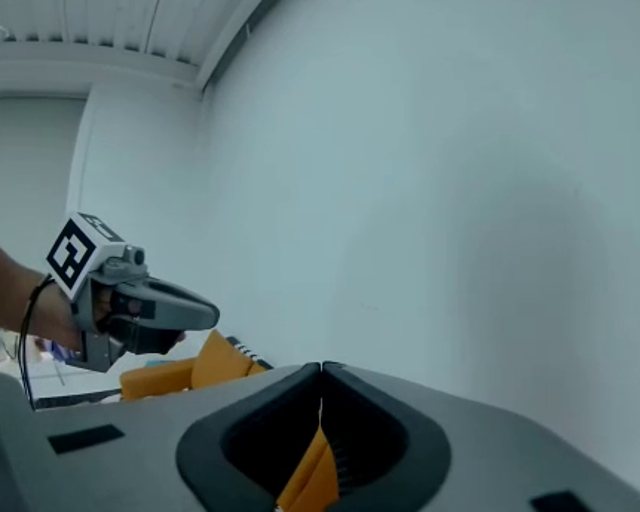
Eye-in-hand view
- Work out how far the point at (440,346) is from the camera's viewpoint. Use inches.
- about 17.8 in
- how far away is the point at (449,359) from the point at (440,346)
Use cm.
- about 3.7 cm
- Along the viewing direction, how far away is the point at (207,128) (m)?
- about 1.711 m
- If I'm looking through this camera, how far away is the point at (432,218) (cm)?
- about 46.3 cm
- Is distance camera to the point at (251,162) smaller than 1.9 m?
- yes
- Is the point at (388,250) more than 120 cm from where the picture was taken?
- no
